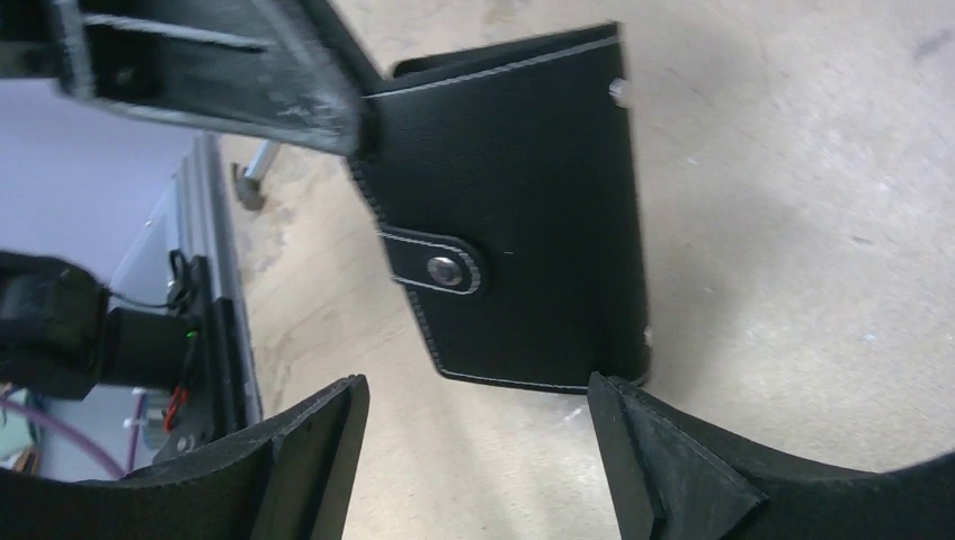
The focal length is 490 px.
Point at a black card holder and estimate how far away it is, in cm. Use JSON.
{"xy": [492, 171], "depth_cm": 12.5}
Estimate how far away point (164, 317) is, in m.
0.41
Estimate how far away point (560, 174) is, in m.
0.12
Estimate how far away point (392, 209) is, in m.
0.14
